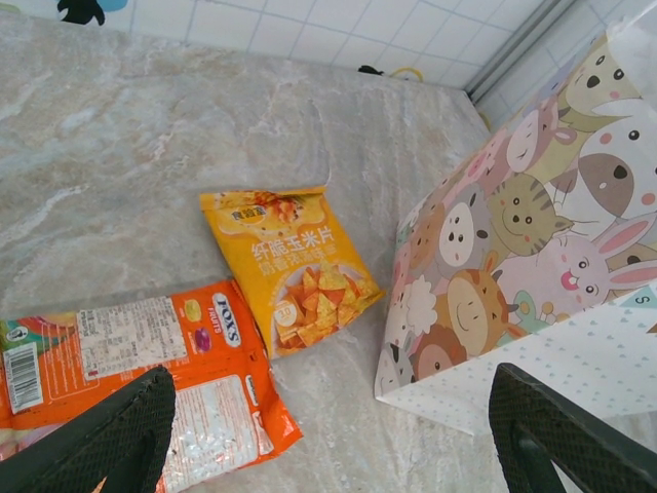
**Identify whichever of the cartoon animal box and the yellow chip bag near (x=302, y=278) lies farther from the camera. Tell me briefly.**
The yellow chip bag is further.

